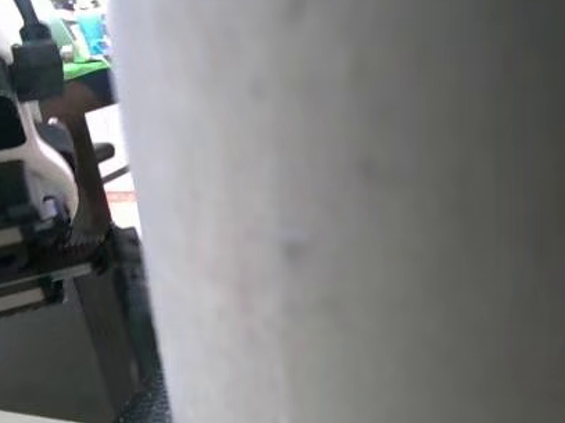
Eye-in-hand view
Measure the point at (x=431, y=86) to the point at (x=437, y=266), straight line. Give it in inches. Answer in a sentence. It comes to 0.6 inches.
What's the depth to the point at (x=192, y=264)? Give it in inches. Tell me briefly. 2.1 inches, roughly.
Could you check if the point at (x=28, y=233) is closer to the camera than 4.6 inches? True or false? False.
From the camera, how far is the point at (x=437, y=266)? Give it in inches. Tell me briefly. Depth: 1.8 inches.
